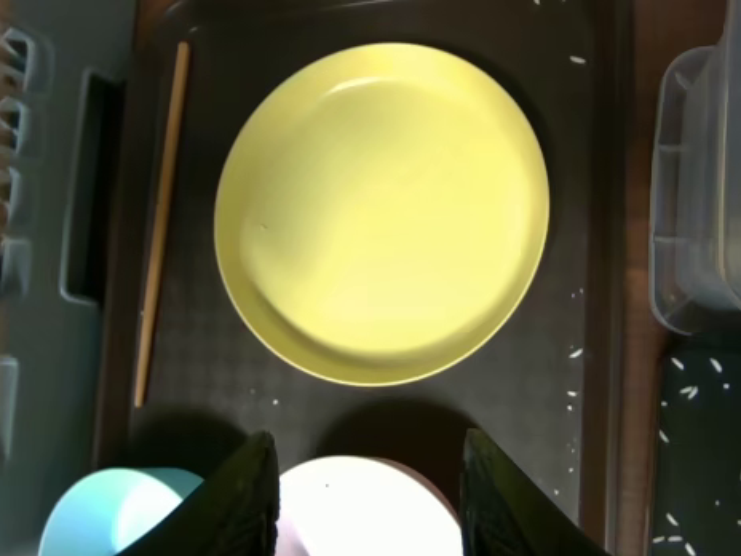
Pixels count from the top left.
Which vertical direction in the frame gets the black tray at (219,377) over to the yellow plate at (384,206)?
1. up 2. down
1.
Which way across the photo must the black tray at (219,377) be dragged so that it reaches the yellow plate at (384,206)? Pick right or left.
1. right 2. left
1.
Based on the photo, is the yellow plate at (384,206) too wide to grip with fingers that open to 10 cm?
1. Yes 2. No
1.
